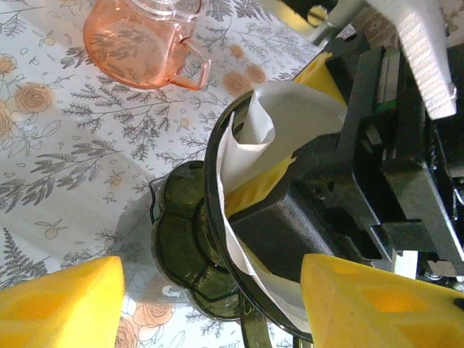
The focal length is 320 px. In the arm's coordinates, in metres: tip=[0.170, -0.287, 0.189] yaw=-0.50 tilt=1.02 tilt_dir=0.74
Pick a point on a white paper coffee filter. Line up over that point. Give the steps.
White paper coffee filter: at (286, 113)
Where the gripper would land: (103, 300)
Gap right in the image ≈ 0.045 m
Gap up in the image ≈ 0.075 m
Image right, in the arm's axes = (cos(yaw), sin(yaw)) = (cos(-0.50), sin(-0.50)) = (0.878, -0.479)
Image up, in the arm's axes = (-sin(yaw), cos(yaw)) = (0.479, 0.878)
Move = gap right × image right + gap up × image up = 0.045 × (0.878, -0.479) + 0.075 × (0.479, 0.878) = (0.075, 0.044) m
Target = tip + move = (0.170, -0.287) + (0.075, 0.044) = (0.245, -0.243) m
Length of the move = √(0.075² + 0.044²) = 0.087 m
Lined up before the move (within 0.02 m)? 0.087 ≥ 0.02, so no
